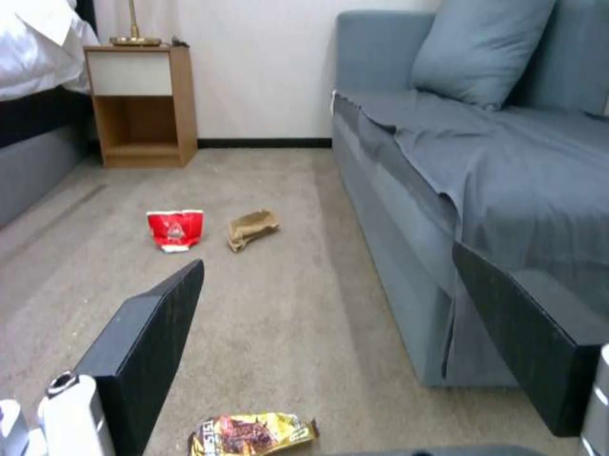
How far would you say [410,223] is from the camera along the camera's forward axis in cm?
57.9

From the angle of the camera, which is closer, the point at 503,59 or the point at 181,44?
the point at 503,59

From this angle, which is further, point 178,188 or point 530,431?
point 178,188

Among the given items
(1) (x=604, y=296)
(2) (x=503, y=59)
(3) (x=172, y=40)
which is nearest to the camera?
(1) (x=604, y=296)

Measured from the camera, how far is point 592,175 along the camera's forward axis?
0.491 meters

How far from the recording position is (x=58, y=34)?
45.78 inches

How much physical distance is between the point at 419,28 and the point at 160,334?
1797mm

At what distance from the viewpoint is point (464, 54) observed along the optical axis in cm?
116.0

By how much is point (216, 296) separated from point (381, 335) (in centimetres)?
40.8

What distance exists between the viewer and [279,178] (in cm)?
149.2

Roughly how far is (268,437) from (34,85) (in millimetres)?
1319

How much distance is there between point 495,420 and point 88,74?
177.5cm

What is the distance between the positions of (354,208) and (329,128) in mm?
836

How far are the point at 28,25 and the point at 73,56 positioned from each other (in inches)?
7.16

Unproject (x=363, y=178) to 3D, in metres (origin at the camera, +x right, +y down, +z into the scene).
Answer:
(0.177, -0.102, 0.932)

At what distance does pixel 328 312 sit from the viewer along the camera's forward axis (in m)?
0.750

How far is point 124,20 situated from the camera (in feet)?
5.471

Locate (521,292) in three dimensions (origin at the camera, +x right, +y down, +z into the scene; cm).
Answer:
(6.5, 1.5, 9.2)

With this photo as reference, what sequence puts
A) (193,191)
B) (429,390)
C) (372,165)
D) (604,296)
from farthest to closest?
1. (193,191)
2. (372,165)
3. (429,390)
4. (604,296)

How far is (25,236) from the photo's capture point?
1018 millimetres

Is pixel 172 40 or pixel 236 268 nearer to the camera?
pixel 236 268

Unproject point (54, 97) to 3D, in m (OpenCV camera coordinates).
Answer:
(-1.093, -0.418, 1.361)

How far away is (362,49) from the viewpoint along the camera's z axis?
1612mm
